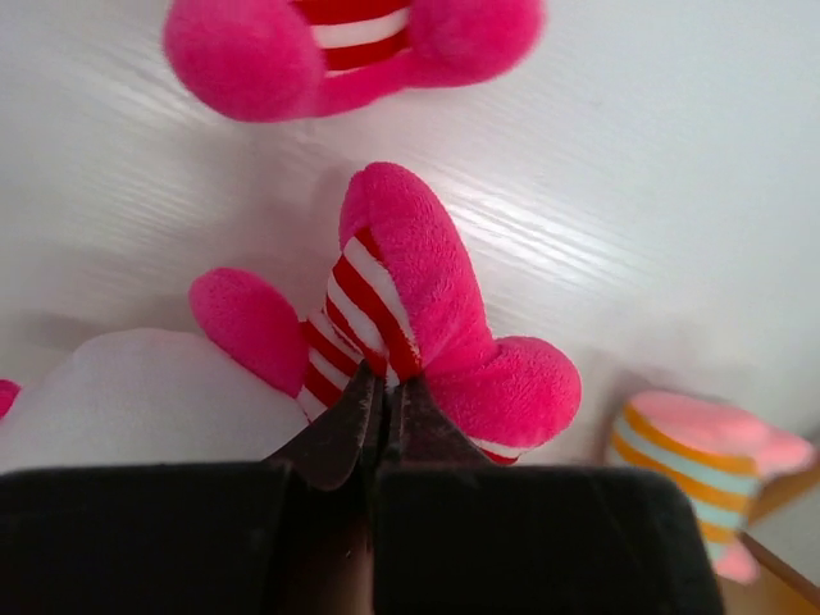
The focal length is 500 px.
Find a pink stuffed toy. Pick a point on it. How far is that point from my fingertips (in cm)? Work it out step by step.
Where the fingertips would meet: pixel (393, 369), depth: about 14.9 cm
Pink stuffed toy: pixel (263, 60), depth: about 12.8 cm
Ahead = object depth - fingertip depth = 12.8 - 14.9 = -2.1 cm
Right of the fingertips: about -3.3 cm
Down from the fingertips: about -8.2 cm
Total distance = sqrt(ahead^2 + right^2 + down^2) = sqrt((-2.1)^2 + (-3.3)^2 + (-8.2)^2) = 9.1 cm
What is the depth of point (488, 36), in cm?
14.0
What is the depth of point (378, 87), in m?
0.16
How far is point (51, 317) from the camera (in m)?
0.19
